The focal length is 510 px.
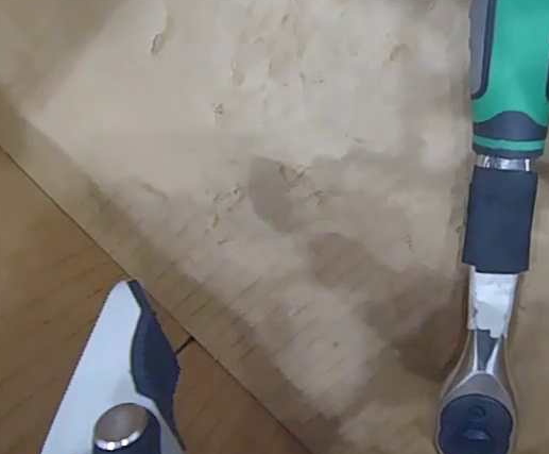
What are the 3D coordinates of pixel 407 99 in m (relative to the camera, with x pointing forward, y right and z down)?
(0.163, 0.041, -0.041)

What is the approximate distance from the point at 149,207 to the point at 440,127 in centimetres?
11.1

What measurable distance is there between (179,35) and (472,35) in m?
0.098

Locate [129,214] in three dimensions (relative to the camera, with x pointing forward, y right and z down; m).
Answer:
(0.213, -0.054, -0.004)

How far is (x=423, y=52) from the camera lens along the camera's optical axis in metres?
0.156

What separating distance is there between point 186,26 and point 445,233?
11.1 cm

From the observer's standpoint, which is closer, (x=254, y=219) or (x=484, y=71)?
(x=484, y=71)

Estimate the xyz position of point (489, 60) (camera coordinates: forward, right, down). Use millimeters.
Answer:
(130, 56, -45)

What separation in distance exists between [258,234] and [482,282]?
84 millimetres

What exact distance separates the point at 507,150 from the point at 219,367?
0.472ft

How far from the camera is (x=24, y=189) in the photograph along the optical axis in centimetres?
21.8

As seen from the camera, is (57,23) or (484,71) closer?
(484,71)

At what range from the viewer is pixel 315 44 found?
0.168 meters

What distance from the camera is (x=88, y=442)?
0.094 meters

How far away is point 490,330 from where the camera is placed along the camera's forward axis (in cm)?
15.6

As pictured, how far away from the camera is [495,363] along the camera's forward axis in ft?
0.517

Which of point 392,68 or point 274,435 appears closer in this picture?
point 392,68

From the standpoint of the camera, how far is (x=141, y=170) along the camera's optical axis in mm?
205

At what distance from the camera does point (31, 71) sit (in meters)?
0.206

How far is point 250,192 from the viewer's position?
19.3 cm

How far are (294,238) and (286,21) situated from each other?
0.245ft
